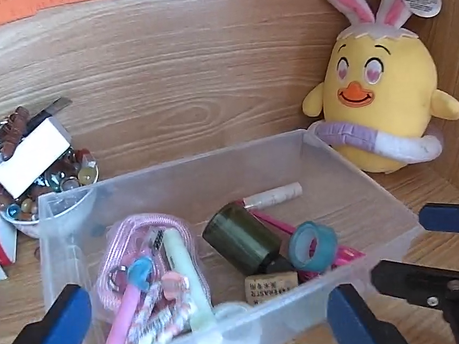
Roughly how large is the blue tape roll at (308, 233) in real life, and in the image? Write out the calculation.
Physical span ≈ 3.7 cm
Edges: (310, 271), (315, 223)
Apparent span = √((315 − 310)² + (271 − 223)²) = 48 px
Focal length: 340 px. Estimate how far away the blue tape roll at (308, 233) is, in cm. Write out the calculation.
Depth = focal length × physical span / apparent span = 340 × 3.7 / 48 = 26.2 cm
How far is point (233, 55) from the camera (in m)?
0.36
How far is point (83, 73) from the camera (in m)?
0.31
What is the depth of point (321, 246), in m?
0.24
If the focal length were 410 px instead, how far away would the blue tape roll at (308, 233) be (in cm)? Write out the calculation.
Depth = focal length × physical span / apparent span = 410 × 3.7 / 48 = 31.6 cm
